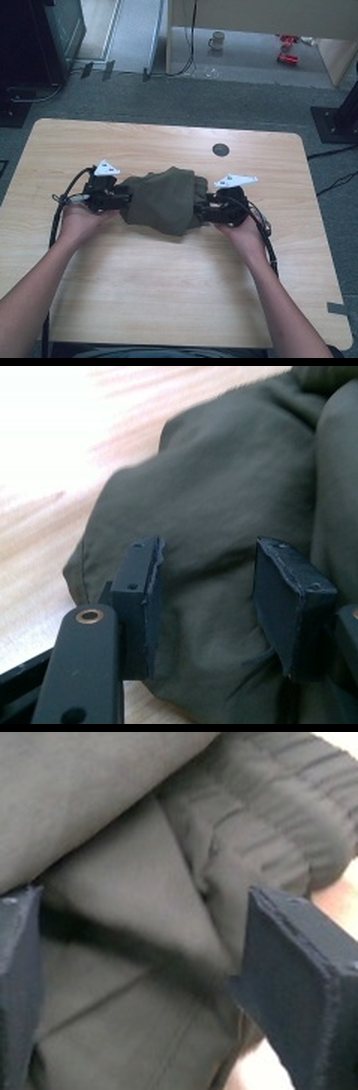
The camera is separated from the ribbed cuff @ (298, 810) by 5.3 in.
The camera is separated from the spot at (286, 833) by 5.2 in.
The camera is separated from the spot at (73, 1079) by 3.9 in.
